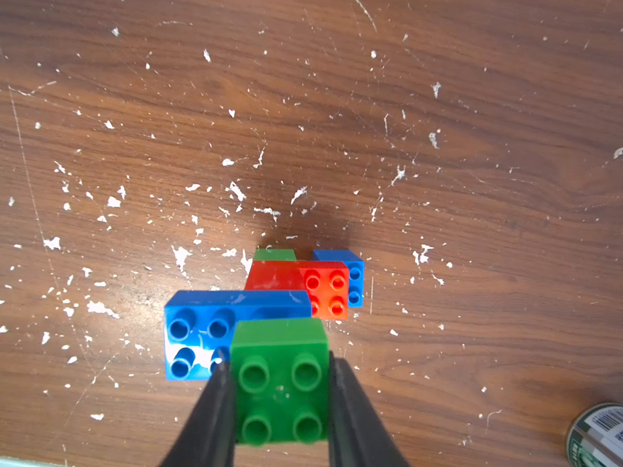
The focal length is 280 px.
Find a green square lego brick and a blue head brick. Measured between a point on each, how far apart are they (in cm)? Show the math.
Green square lego brick: pixel (278, 350), depth: about 8.7 cm
Blue head brick: pixel (203, 315), depth: about 11.8 cm
Difference across the image: about 3.1 cm
Depth difference = 11.8 - 8.7 = 3.1 cm
Total distance = sqrt(difference across the image^2 + depth difference^2) = sqrt(3.1^2 + 3.1^2) = 4.4 cm
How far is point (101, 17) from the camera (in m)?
0.215
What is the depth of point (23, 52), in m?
0.216
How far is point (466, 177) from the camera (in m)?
0.231
